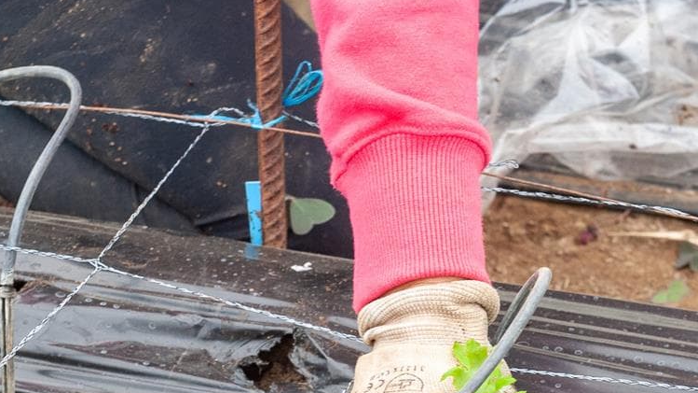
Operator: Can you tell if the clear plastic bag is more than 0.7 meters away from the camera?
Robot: yes
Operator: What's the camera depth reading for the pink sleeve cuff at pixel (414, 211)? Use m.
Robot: 1.01 meters
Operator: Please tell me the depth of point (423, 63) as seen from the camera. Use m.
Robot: 1.01 meters
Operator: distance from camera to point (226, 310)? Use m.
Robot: 1.22 meters
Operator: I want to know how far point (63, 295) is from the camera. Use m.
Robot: 1.23 meters
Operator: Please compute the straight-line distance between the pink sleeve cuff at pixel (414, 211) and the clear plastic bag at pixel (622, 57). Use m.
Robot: 0.65 meters
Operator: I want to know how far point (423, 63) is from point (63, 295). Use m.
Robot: 0.33 meters
